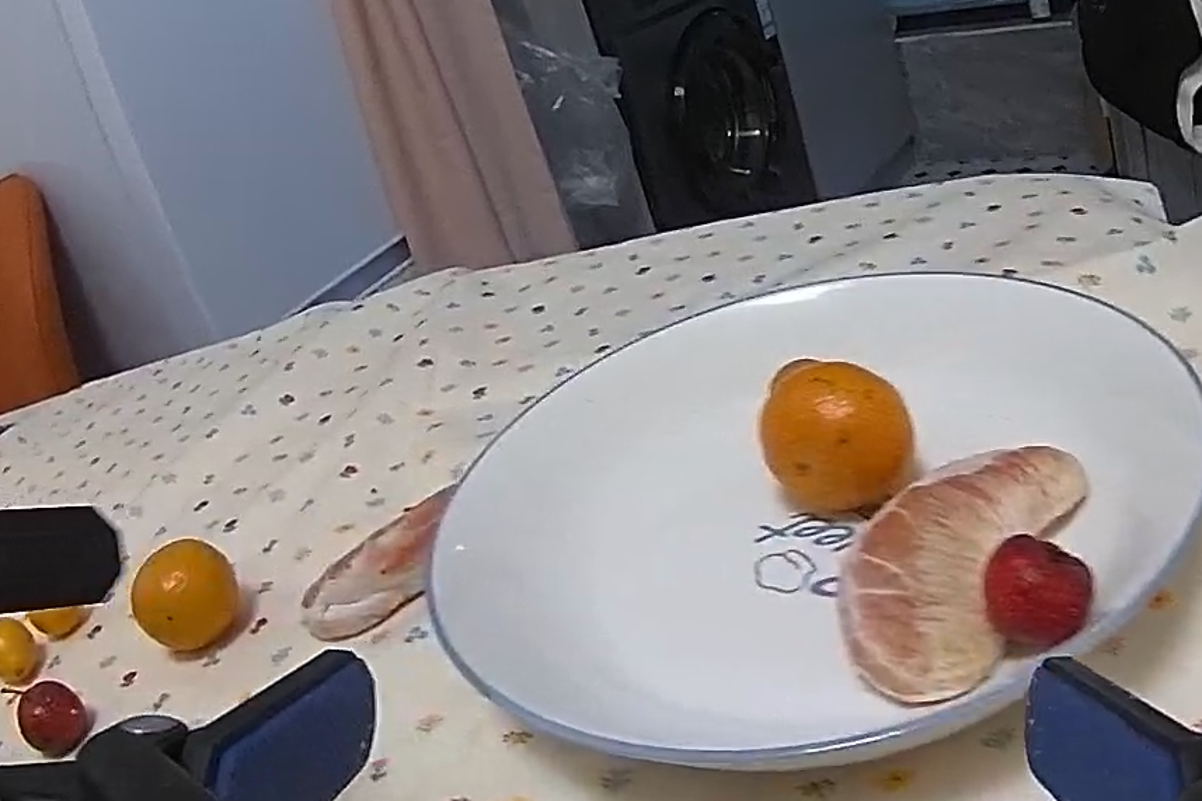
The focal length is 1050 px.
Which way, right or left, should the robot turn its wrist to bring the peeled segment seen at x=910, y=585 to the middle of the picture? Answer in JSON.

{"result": "right"}

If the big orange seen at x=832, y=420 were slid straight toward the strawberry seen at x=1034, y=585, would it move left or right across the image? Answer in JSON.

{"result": "right"}

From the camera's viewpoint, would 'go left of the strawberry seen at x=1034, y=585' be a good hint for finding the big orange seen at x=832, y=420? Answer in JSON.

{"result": "yes"}

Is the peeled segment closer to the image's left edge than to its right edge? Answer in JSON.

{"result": "no"}

